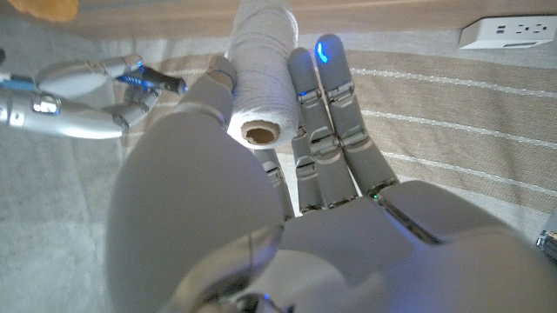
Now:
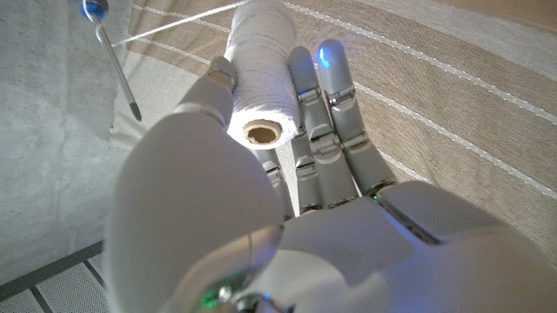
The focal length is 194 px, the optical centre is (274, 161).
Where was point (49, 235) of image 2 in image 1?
out of view
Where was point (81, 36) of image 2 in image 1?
[84, 155]
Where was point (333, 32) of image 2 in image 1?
hidden
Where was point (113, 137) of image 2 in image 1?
hidden
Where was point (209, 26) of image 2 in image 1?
hidden
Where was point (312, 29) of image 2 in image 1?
hidden
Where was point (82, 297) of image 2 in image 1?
out of view
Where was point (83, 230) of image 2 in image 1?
out of view
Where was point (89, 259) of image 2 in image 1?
out of view
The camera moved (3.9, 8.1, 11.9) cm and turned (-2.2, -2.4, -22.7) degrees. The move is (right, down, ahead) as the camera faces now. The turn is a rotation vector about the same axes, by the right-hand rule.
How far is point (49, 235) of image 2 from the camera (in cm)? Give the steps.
Match in image 1: out of view, so can't triangulate
Depth by eye ≈ 99.3 cm
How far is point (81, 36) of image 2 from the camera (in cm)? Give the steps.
Match in image 1: (84, 155)
Lens distortion: small, but non-square pixels can throw off triangulation
Depth by eye ≈ 76.4 cm
